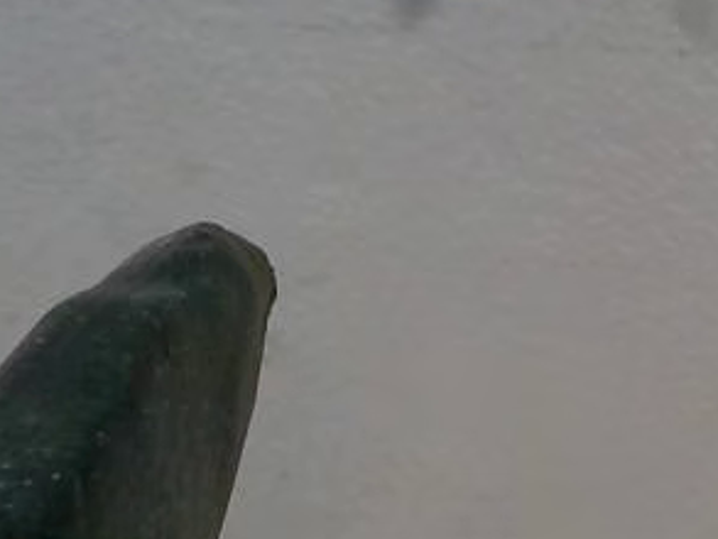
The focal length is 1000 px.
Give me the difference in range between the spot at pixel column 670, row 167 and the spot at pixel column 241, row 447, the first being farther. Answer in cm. 12.1cm
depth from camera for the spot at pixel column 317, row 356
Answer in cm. 28.2cm
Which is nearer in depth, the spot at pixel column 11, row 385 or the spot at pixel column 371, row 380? The spot at pixel column 11, row 385
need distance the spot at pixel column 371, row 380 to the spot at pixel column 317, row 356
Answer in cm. 1.7cm
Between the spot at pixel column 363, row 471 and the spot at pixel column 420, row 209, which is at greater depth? The spot at pixel column 363, row 471
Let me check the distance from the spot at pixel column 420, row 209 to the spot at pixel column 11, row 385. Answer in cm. 17.4cm
